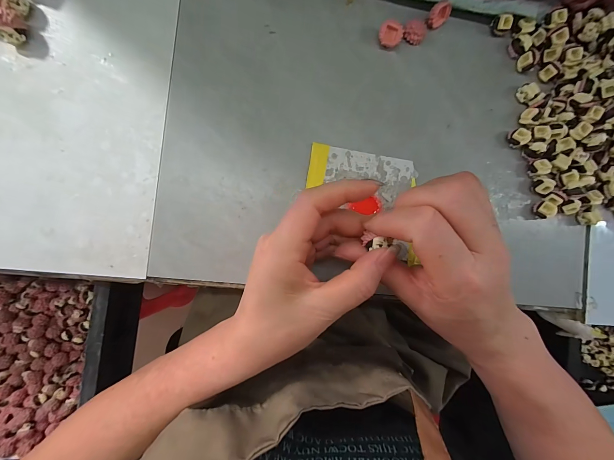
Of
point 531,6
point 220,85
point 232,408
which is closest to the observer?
point 232,408

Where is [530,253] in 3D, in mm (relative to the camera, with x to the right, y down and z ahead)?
(220, 23, 266)

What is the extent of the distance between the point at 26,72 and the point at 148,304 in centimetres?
62.5

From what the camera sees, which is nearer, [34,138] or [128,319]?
[34,138]

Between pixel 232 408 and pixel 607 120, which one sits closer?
pixel 232 408

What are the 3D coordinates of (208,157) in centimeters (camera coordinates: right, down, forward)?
(-8.2, -6.0, 22.3)

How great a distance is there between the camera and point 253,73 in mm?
227

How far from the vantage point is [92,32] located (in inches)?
8.39

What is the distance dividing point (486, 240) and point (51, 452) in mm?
329

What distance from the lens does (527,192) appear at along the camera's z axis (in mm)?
257

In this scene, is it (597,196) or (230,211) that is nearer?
(230,211)

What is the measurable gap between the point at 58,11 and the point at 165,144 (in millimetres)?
129

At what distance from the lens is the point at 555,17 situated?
24.0cm

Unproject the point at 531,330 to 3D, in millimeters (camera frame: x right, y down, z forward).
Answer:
(156, 70, 188)

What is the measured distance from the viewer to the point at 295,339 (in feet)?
0.56

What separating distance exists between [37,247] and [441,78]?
368mm

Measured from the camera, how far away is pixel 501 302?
0.16 metres

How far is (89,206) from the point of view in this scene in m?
0.21

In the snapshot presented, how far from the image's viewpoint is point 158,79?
218 millimetres

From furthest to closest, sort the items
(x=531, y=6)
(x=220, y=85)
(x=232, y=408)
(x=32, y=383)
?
(x=32, y=383) → (x=531, y=6) → (x=220, y=85) → (x=232, y=408)

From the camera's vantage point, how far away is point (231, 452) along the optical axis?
0.526 feet

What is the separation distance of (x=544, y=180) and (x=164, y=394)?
0.36 m

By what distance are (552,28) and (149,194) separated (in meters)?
0.38
